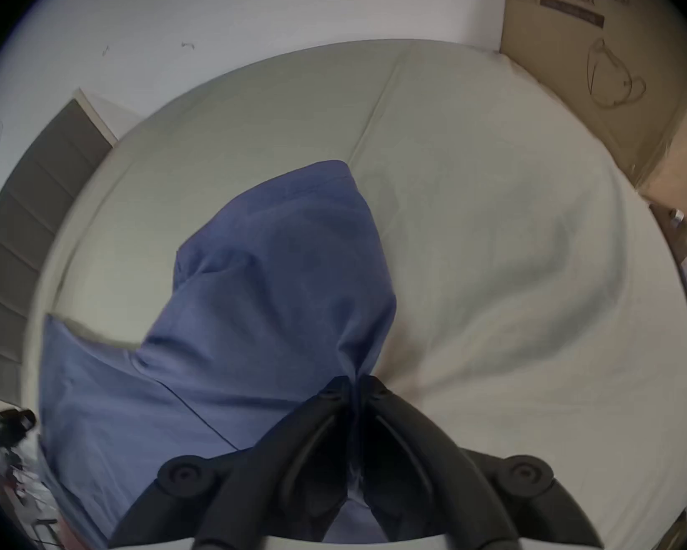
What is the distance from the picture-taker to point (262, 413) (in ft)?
0.349

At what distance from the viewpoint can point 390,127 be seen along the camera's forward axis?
7.77 inches

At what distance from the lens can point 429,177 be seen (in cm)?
16.2

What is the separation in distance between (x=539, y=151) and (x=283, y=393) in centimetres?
30.0

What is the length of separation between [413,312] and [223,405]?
0.120 m

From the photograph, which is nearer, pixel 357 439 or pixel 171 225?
pixel 357 439

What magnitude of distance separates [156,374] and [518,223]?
276 millimetres

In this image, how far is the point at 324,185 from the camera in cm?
14.8

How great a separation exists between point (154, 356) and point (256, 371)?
0.087 metres

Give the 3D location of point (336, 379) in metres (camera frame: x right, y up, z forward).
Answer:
(-0.003, -0.047, 0.100)

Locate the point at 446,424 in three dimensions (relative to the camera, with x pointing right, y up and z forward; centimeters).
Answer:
(5.1, -7.4, 9.5)

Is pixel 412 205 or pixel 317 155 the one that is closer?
pixel 412 205

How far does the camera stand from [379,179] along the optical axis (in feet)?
0.547

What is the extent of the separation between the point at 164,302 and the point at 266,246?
10.3cm

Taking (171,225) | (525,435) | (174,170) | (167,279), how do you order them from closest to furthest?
(525,435) < (167,279) < (171,225) < (174,170)

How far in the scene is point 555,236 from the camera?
0.125 meters

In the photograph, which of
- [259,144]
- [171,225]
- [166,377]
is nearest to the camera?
[166,377]

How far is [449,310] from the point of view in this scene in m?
0.119

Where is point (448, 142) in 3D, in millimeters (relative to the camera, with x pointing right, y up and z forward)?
(93, 120, 178)

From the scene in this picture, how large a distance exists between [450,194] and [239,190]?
173 millimetres

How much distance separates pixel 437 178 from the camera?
16.0 cm

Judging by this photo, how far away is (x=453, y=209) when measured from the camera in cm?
14.6

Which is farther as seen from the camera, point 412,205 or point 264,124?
point 264,124
